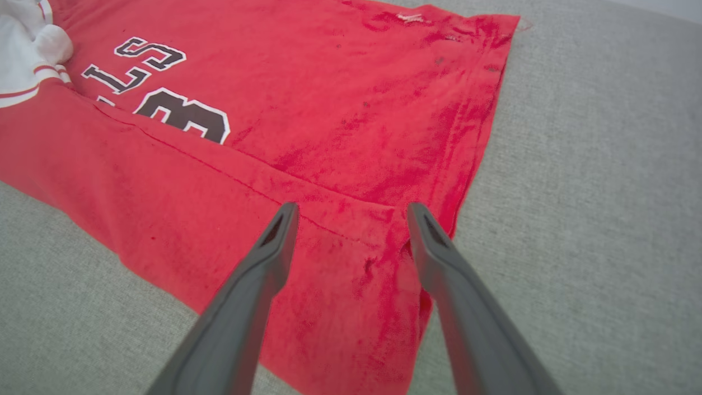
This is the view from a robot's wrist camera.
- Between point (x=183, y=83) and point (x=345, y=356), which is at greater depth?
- Point (x=183, y=83)
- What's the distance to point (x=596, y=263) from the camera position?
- ~137 mm
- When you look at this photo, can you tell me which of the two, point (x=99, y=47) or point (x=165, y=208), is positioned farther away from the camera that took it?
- Point (x=99, y=47)
